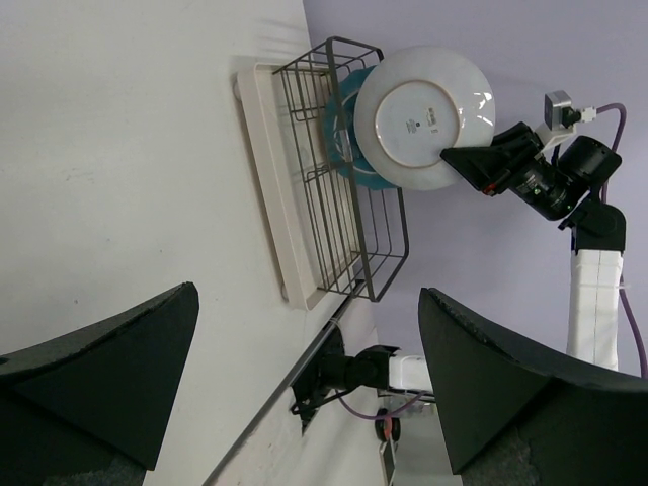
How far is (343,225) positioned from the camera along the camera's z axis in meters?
0.79

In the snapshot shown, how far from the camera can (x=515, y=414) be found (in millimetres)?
75

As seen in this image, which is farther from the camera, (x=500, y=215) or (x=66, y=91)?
(x=500, y=215)

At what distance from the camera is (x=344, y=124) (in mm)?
557

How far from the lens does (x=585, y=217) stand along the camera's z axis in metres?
0.54

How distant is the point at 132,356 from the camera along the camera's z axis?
0.328 feet

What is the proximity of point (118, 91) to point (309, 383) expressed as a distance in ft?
1.76

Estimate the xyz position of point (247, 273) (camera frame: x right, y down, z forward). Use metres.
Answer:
(-0.109, 0.041, 0.577)

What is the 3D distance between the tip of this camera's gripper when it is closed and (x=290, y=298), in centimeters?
49.8

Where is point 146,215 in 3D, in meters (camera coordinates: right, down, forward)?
(-0.188, -0.032, 0.422)

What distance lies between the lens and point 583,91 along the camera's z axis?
669mm

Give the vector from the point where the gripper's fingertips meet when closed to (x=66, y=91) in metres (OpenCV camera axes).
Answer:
(-0.223, -0.155, 0.200)

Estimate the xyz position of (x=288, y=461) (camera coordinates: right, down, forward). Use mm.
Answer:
(-57, 357, 651)

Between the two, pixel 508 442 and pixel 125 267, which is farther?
pixel 125 267

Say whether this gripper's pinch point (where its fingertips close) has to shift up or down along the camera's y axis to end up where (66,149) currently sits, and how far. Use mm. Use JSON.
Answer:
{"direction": "up", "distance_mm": 103}

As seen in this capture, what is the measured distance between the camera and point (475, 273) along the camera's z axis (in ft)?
2.85

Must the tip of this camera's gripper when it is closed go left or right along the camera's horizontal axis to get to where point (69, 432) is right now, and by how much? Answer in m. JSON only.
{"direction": "left", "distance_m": 0.043}

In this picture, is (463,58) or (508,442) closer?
(508,442)

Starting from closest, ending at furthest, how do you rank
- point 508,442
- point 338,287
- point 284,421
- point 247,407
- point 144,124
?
point 508,442
point 144,124
point 247,407
point 284,421
point 338,287

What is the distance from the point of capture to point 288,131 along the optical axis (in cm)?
63.1

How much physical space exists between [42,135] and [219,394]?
0.35 metres

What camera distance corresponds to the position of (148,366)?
0.11m

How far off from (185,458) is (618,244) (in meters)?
0.62

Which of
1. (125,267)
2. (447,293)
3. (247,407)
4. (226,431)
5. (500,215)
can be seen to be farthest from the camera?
(447,293)

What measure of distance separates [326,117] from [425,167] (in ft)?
0.68

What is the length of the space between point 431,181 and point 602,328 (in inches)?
12.27

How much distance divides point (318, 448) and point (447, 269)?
46.1 cm
